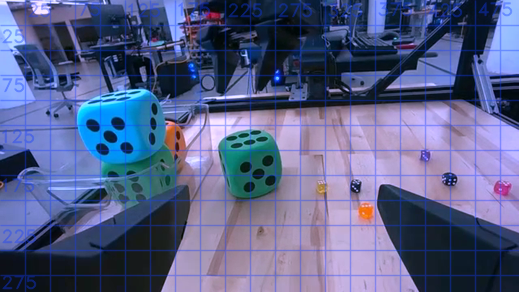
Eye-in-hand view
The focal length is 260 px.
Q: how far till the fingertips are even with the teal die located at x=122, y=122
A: 20.7 cm
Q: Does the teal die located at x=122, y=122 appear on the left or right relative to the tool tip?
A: left
